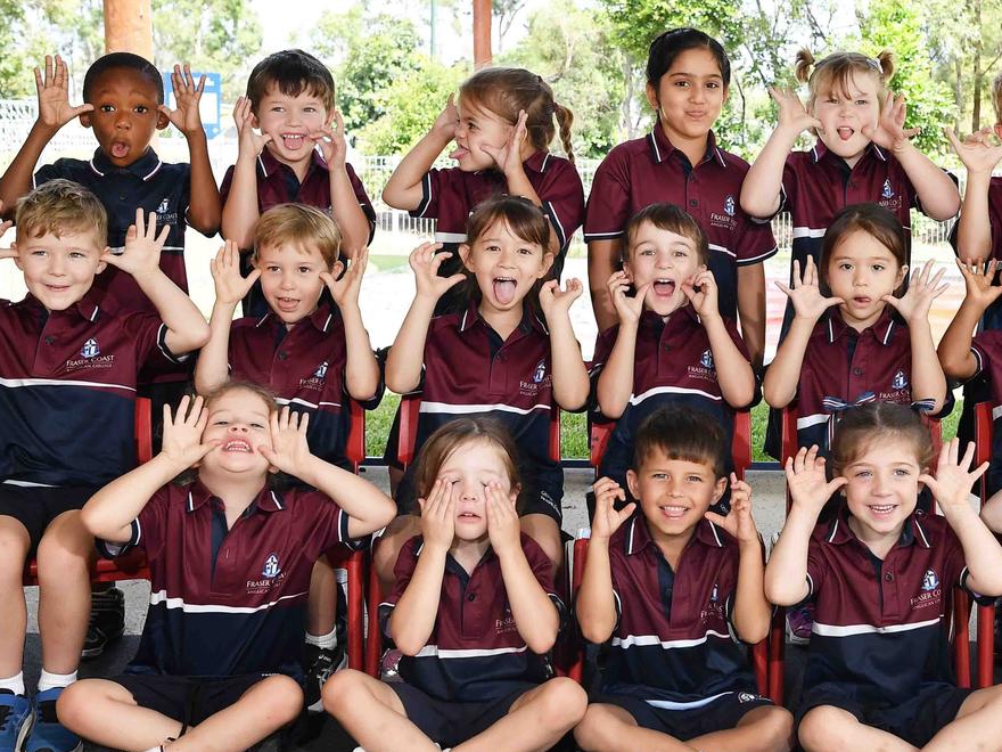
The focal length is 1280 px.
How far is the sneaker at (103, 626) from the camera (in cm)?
342.6
